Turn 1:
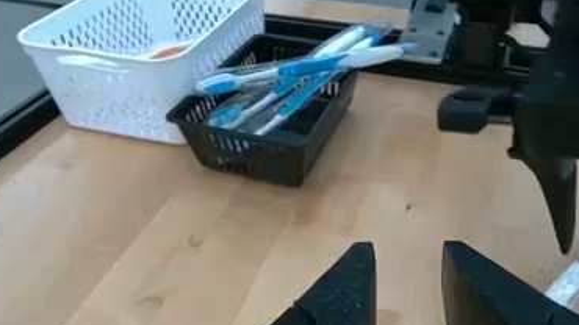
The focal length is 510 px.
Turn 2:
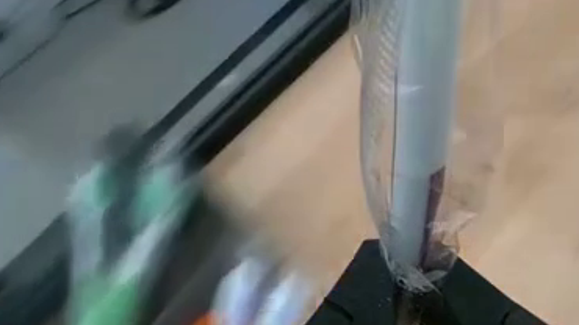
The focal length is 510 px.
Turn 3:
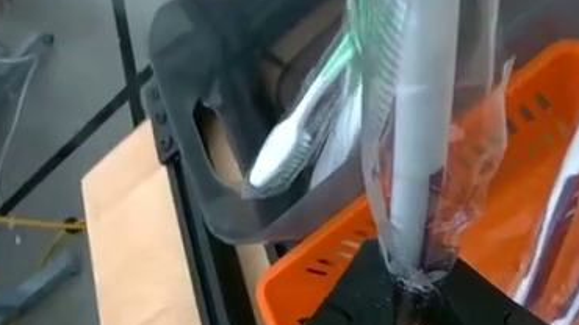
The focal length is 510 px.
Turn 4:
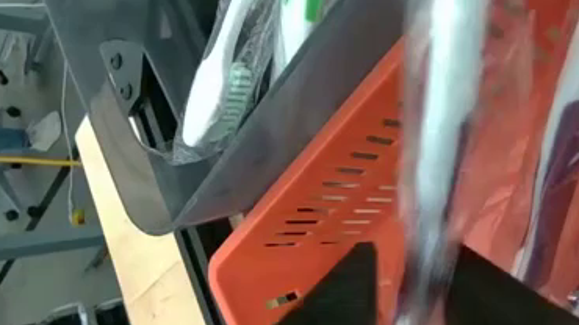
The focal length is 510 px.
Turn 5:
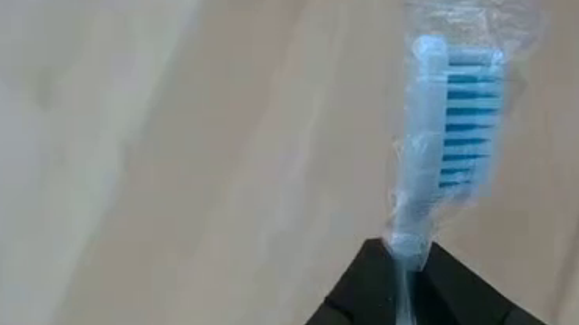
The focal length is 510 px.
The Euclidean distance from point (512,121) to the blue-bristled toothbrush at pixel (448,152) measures 130 mm.
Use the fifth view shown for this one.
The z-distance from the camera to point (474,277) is 83 mm.
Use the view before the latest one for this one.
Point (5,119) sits 2987 mm from the camera.
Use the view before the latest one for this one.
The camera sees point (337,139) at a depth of 134 mm.
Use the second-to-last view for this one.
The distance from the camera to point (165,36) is 229 mm.
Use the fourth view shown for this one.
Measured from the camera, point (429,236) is 95 mm away.
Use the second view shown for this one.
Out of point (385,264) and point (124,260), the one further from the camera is point (124,260).
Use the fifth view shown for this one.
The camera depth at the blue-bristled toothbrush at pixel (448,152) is 87 mm.
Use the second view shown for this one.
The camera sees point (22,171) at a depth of 2033 mm.
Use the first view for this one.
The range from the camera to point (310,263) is 332 mm.
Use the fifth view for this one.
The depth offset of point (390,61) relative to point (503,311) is 145 mm.
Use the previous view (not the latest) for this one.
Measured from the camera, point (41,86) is 2718 mm away.
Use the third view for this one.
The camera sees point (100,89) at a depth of 2138 mm.
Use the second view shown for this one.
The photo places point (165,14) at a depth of 2192 mm.
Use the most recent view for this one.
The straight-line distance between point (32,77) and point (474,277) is 228 mm.
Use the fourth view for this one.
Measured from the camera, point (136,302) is 338 mm away.
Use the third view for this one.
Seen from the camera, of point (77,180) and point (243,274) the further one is point (77,180).
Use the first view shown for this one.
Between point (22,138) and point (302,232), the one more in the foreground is point (302,232).
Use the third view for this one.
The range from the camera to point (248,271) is 282 mm.
